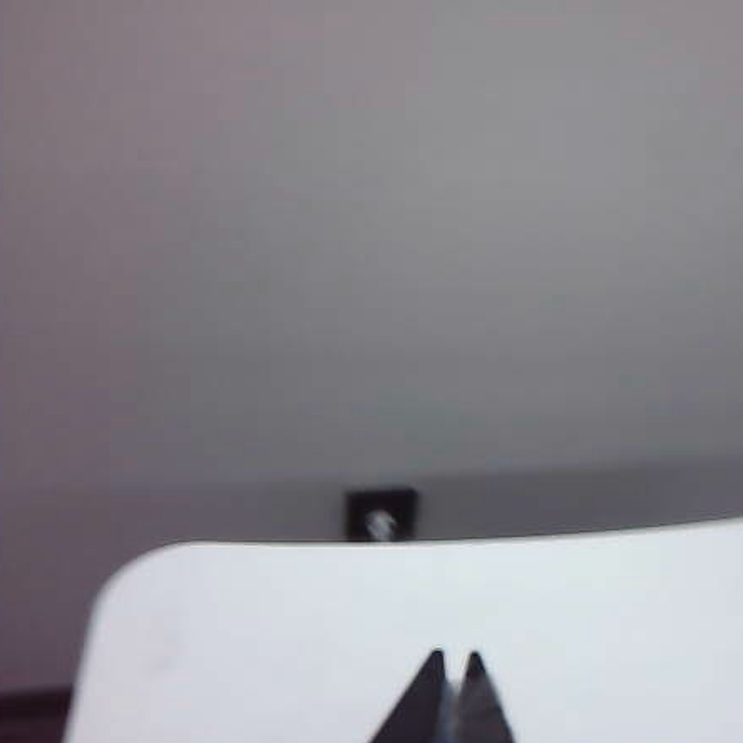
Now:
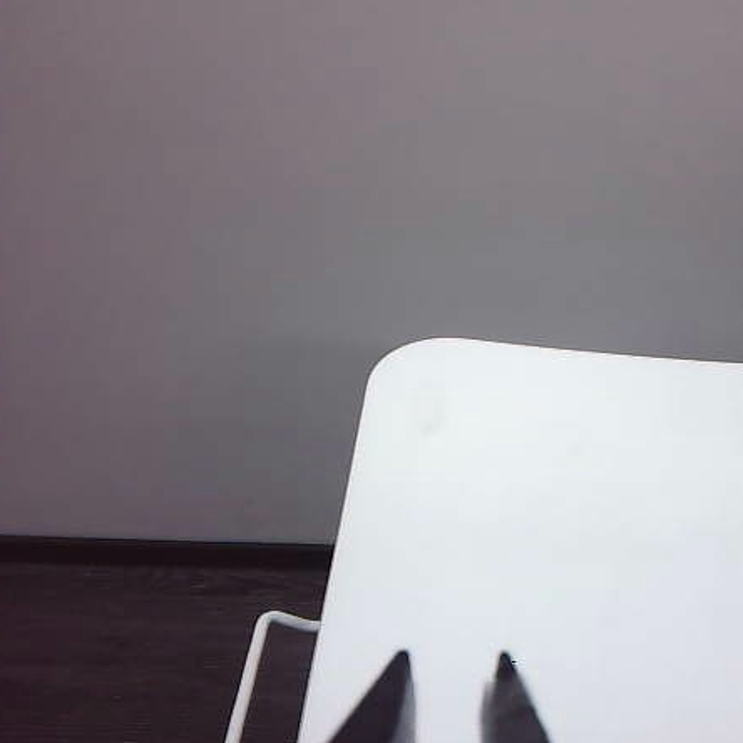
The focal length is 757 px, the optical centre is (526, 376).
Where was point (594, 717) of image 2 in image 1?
out of view
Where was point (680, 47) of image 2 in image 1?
[440, 217]
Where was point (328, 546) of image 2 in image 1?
hidden
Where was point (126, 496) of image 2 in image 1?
out of view
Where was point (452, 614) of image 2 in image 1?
out of view
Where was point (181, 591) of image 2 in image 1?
out of view
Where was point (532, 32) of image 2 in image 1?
[296, 202]
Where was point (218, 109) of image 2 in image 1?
out of view
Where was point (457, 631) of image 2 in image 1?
out of view
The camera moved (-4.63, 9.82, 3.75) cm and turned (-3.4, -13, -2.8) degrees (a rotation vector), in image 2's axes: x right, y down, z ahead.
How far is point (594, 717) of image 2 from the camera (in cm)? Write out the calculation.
Same point in image 1: out of view, so can't triangulate
Estimated depth ~ 29.9 cm
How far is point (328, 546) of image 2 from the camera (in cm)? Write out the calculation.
Same point in image 1: hidden, so can't triangulate
Estimated depth ~ 115.4 cm
